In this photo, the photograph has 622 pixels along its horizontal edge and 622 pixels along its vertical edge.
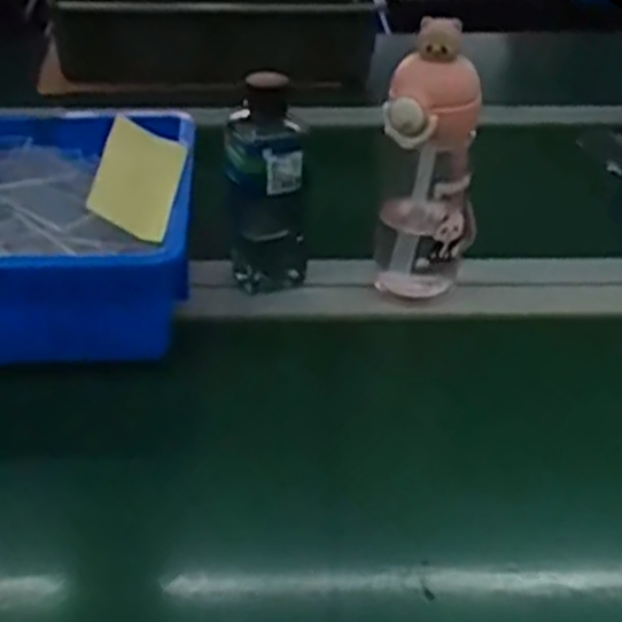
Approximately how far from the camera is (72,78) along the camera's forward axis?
1.233 m

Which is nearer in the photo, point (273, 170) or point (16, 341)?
point (273, 170)

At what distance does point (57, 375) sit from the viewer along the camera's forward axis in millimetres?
656

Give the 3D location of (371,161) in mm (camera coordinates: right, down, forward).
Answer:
(51, -127, 735)

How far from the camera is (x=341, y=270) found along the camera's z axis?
0.754 m

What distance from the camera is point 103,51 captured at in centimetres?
120.6

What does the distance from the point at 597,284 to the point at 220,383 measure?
0.339 m

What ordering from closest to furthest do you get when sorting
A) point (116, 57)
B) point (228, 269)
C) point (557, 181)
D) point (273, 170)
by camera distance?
point (273, 170) < point (228, 269) < point (557, 181) < point (116, 57)

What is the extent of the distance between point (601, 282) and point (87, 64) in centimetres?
80.5

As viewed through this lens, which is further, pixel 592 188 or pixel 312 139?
pixel 592 188

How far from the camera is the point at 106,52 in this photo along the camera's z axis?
3.973ft

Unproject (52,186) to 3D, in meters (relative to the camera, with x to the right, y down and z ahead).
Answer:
(-0.239, -0.115, 0.792)

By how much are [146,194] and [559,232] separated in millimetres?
600

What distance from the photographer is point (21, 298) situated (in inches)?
26.80

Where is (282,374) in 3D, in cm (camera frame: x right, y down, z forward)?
(-2.6, 6.0, 80.7)

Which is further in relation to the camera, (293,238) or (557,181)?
(557,181)

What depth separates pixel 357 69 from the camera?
1198mm

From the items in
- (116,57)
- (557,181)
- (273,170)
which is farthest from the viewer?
(116,57)

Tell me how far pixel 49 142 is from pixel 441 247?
0.392 m

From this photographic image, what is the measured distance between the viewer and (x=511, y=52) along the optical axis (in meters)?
1.431

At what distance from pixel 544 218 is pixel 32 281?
71.0 centimetres

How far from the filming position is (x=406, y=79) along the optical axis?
0.622 meters

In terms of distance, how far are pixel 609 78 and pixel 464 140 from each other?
88.0cm
